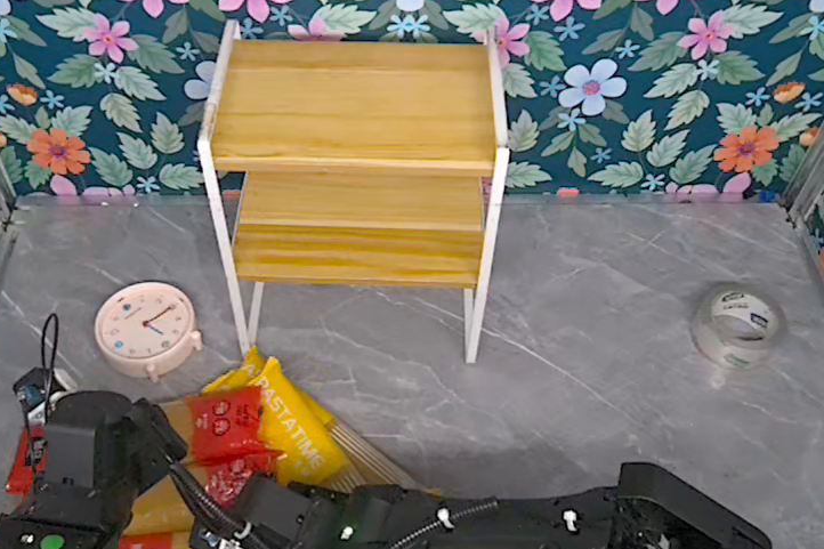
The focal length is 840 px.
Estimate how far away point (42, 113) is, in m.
1.150
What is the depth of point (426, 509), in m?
0.614
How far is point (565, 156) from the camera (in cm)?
121.4
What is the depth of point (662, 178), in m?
1.246
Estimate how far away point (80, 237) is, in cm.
119.9
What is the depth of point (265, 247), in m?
0.971
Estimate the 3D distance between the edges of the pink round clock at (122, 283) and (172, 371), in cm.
14.7
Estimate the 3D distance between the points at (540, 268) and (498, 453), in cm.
29.0
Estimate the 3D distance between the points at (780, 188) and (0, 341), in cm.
113.4
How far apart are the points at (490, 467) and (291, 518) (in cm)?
33.7
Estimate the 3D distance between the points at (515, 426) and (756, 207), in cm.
54.7
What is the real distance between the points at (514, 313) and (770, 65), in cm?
46.5
